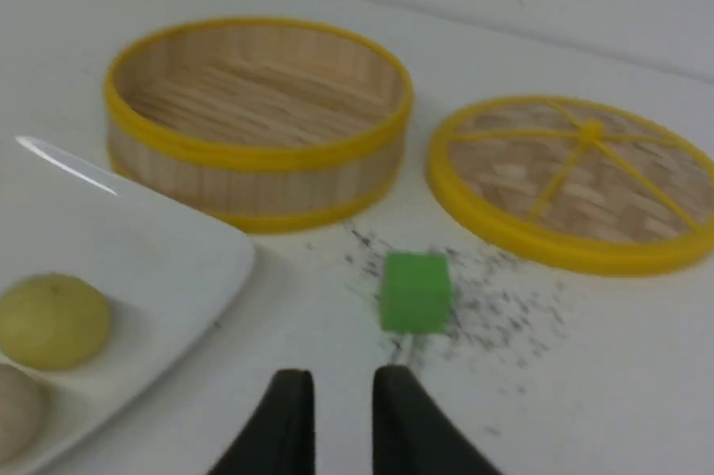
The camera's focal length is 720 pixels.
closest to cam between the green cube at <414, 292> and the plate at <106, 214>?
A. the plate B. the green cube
B
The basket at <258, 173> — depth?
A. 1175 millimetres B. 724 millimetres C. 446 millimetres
C
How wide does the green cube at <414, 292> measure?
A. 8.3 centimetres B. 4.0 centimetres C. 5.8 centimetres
B
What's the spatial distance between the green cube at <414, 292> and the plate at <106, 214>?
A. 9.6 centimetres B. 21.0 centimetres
B
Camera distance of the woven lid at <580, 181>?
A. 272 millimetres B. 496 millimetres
B
